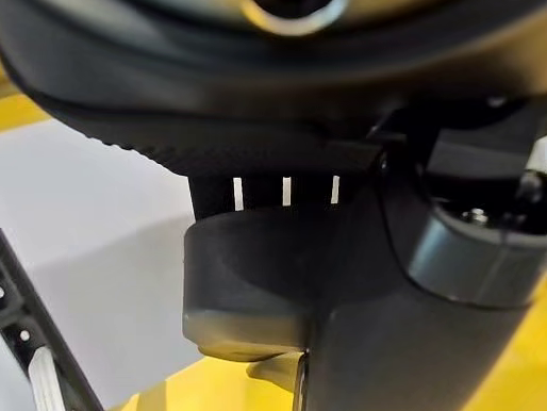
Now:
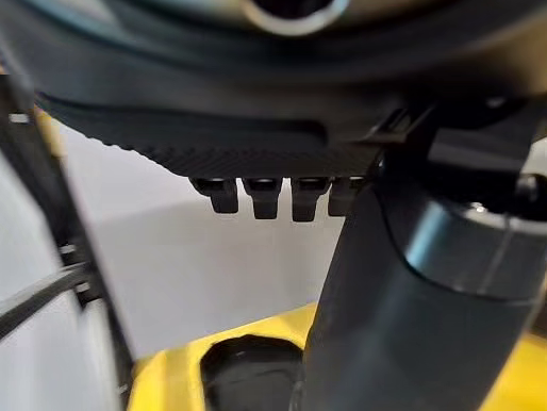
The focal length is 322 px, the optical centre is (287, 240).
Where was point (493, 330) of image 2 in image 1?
on the gripper
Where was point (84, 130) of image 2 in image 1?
on the gripper
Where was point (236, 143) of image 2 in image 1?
on the gripper
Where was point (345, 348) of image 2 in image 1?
on the gripper
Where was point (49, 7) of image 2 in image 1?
on the gripper
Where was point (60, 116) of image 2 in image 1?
on the gripper
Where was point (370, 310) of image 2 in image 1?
on the gripper
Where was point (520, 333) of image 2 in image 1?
on the gripper
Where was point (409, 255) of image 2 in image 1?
moved
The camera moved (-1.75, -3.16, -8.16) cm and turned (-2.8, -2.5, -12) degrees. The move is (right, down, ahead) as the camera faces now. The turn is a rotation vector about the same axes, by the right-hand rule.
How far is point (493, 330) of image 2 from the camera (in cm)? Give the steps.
Same point in image 1: it moves with the camera, so can't triangulate
Depth by eye ~ 5.8 cm
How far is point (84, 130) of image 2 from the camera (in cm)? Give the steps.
Same point in image 1: it moves with the camera, so can't triangulate
Depth by eye ~ 6.4 cm
